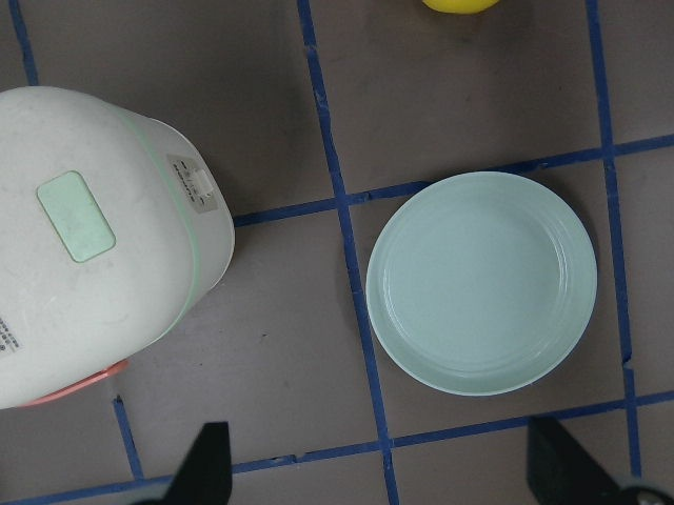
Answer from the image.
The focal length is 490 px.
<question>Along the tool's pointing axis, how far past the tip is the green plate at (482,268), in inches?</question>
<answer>About 11 inches.</answer>
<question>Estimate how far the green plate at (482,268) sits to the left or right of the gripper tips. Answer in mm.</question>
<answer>117 millimetres to the right.</answer>
